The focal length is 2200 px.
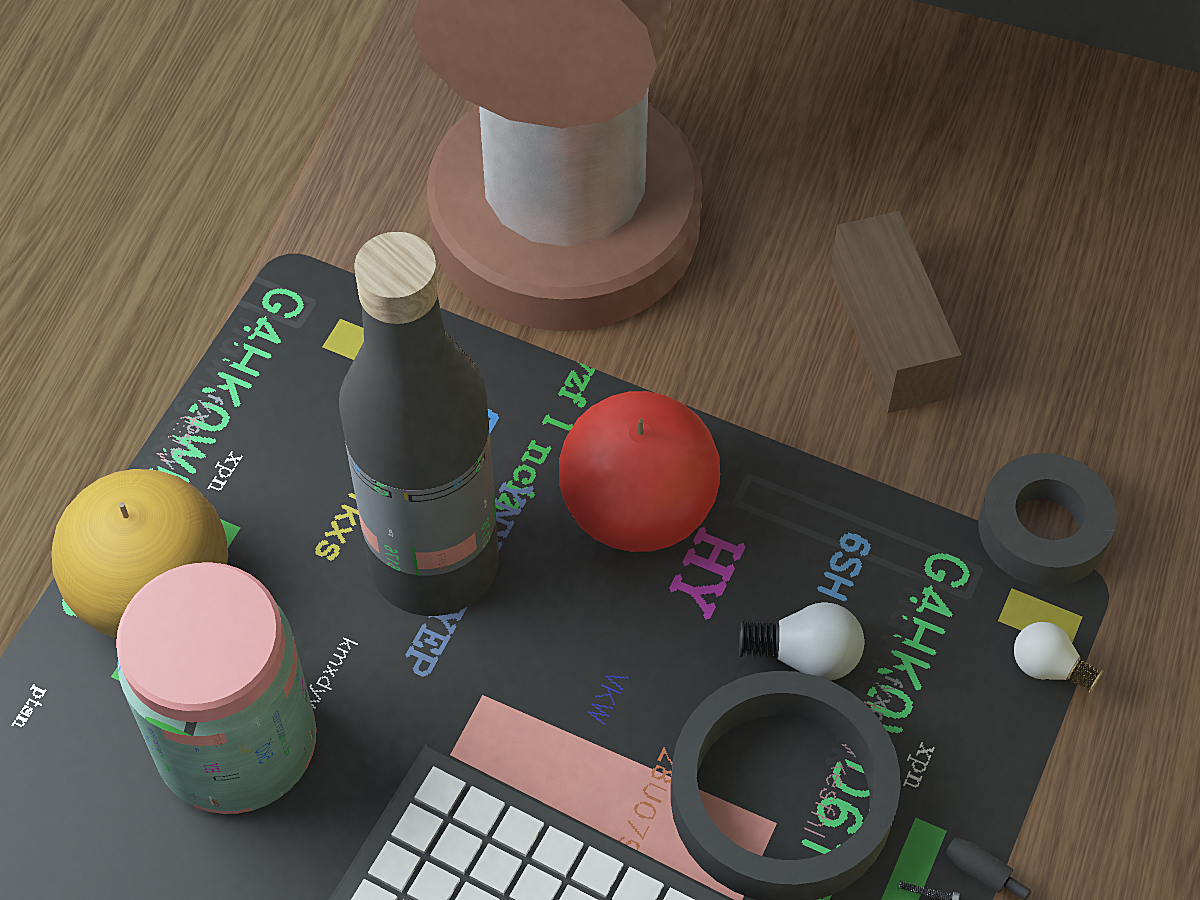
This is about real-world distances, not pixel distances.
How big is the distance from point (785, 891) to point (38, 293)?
132.9cm

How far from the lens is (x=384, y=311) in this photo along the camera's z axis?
0.81 meters

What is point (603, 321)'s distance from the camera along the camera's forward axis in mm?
1069

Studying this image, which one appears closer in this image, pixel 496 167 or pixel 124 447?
pixel 496 167

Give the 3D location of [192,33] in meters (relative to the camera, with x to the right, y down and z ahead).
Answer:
(-0.411, -0.420, 2.215)

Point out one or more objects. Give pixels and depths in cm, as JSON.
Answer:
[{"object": "bolt", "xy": [928, 892], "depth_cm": 92.5}, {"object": "bulb", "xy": [1052, 656], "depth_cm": 96.1}]

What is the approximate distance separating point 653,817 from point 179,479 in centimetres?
25.5

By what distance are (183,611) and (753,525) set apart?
280mm

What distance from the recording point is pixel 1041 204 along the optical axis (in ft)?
3.66

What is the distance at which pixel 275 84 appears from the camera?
2.18 m

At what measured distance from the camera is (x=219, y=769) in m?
0.90

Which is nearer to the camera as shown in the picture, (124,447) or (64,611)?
(64,611)

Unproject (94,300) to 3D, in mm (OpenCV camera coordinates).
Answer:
(-471, -139, 2048)

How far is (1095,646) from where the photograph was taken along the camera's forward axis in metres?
0.99

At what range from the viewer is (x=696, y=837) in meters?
0.92

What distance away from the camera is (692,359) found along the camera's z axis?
1.07m

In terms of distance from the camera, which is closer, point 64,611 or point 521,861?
point 521,861

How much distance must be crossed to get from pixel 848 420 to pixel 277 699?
1.057 feet
